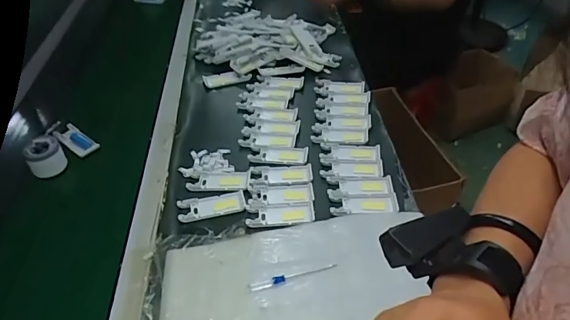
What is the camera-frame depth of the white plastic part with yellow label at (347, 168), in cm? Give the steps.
Edges: (319, 172), (383, 168)
Physical size parallel to the image plane: about 10.9 cm
Apparent size = sqrt((383 - 319)^2 + (172 - 168)^2) = 64 px
Focal length: about 430 px
Distance = focal length * physical size / apparent size = 430 * 10.9 / 64 = 73.2 cm
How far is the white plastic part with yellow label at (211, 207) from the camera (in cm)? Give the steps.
Edges: (177, 215), (246, 203)
Physical size parallel to the image plane: about 11.1 cm
Apparent size = sqrt((246 - 177)^2 + (215 - 203)^2) = 70 px
Distance = focal length * physical size / apparent size = 430 * 11.1 / 70 = 68.2 cm
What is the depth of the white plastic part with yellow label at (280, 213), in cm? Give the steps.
Edges: (244, 220), (314, 215)
Physical size parallel to the image plane: about 11.0 cm
Apparent size = sqrt((314 - 244)^2 + (220 - 215)^2) = 70 px
Distance = focal length * physical size / apparent size = 430 * 11.0 / 70 = 67.6 cm
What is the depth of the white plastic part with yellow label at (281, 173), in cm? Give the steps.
Edges: (250, 179), (313, 176)
Physical size parallel to the image plane: about 10.7 cm
Apparent size = sqrt((313 - 250)^2 + (179 - 176)^2) = 63 px
Distance = focal length * physical size / apparent size = 430 * 10.7 / 63 = 73.0 cm
